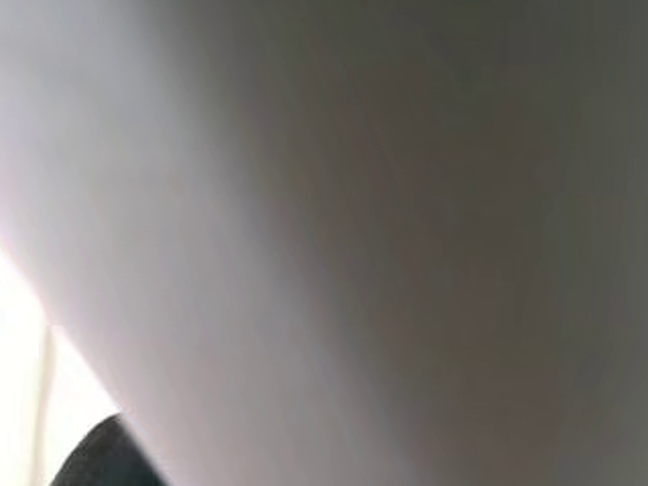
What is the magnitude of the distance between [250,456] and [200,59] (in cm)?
3.0

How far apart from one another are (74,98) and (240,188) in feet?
0.041

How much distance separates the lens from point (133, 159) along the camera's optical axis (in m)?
0.056

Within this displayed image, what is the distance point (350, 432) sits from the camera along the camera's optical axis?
0.196 ft

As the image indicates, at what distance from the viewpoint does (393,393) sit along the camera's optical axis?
5.7 cm

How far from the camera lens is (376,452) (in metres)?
0.060

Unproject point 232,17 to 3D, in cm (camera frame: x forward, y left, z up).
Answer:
(5.0, 0.5, 1.3)

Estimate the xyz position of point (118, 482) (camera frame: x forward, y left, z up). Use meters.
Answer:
(0.071, 0.017, -0.020)

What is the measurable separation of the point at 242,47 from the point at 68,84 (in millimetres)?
13

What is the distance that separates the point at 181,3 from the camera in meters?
0.050

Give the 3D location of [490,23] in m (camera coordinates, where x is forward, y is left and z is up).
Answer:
(0.047, -0.010, 0.013)

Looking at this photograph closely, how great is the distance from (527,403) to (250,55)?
0.030m

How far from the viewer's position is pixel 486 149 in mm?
50

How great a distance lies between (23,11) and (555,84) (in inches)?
1.31

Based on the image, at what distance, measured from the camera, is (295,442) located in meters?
0.062

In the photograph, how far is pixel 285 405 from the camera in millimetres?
61

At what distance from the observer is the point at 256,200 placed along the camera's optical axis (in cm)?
5.4
